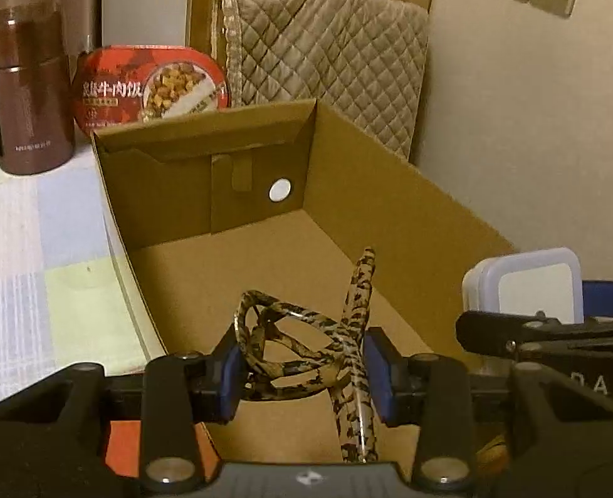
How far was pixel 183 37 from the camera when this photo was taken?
650 millimetres

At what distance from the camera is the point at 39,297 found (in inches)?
14.13

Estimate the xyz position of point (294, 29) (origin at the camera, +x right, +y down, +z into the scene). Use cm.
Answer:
(-1.9, -33.4, 65.8)

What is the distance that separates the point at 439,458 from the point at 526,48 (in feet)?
2.709

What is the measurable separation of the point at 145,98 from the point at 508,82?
24.39 inches

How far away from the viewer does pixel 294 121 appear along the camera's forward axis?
16.49 inches

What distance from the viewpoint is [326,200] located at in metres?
0.457

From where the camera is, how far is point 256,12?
0.605 metres

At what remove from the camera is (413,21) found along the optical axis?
75.7 cm

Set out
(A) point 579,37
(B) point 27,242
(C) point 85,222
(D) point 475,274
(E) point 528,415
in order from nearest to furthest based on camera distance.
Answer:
(E) point 528,415, (D) point 475,274, (B) point 27,242, (C) point 85,222, (A) point 579,37

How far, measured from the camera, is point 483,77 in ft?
2.618

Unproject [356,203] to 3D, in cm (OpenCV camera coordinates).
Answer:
(4.5, -4.1, 41.7)

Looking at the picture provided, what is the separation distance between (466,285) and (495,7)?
739 millimetres

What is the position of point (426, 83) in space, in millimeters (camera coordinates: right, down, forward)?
(253, -347, 917)

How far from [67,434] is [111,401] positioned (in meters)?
0.024

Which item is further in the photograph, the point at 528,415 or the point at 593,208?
the point at 593,208

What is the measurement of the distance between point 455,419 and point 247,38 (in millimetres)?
645

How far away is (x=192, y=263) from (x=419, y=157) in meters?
0.715

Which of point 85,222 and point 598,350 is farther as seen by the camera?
point 85,222

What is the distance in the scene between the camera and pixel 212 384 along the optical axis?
105mm

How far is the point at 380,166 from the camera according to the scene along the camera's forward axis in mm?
370

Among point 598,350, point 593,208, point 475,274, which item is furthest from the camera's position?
point 593,208

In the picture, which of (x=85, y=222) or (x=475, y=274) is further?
(x=85, y=222)
